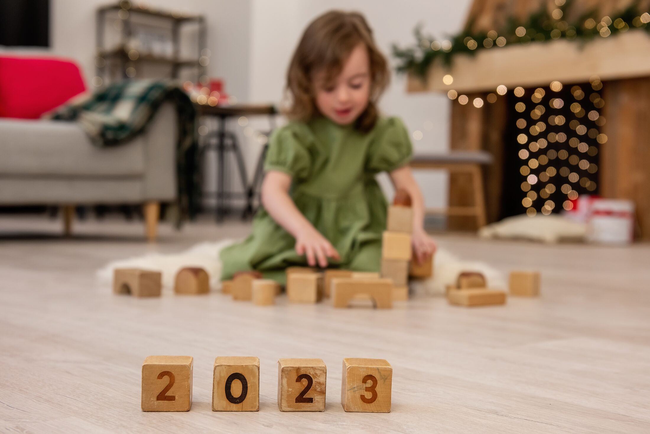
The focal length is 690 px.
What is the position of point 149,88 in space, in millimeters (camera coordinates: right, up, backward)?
(-641, 471, -2541)

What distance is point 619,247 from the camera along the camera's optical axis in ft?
9.81

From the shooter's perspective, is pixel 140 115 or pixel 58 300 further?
pixel 140 115

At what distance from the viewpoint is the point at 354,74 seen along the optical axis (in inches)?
56.3

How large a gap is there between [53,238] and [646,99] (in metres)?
2.81

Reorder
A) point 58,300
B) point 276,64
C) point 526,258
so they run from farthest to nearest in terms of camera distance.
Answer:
point 276,64 → point 526,258 → point 58,300

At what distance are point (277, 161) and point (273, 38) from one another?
393cm

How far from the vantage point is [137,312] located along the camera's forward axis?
1058mm

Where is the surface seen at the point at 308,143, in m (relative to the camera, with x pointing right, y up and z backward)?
(-0.03, 0.16, -1.50)

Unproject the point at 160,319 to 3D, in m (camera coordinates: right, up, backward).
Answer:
(-0.24, -0.15, -1.00)

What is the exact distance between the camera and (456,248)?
8.64 feet

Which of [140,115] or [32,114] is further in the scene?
[32,114]

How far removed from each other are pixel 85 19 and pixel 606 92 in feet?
11.9

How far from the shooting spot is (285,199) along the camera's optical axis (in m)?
1.41

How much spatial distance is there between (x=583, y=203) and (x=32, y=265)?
277 cm

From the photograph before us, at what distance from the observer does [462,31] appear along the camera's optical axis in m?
3.83

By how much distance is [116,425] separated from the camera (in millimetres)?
527

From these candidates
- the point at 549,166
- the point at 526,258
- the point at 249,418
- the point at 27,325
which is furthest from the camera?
the point at 549,166

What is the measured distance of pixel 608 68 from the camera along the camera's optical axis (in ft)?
10.9

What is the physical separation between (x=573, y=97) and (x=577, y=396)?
342 cm

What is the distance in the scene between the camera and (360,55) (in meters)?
1.44

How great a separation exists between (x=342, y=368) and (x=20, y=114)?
272 centimetres
